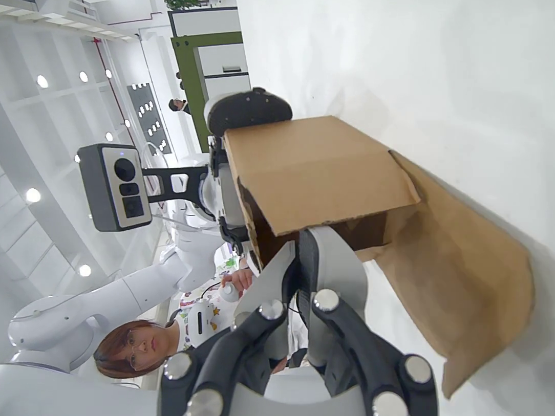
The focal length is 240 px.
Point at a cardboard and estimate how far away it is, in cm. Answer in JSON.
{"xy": [460, 276], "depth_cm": 9.7}
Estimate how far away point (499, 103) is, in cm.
6.8
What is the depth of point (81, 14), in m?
3.934
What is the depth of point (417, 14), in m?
0.087
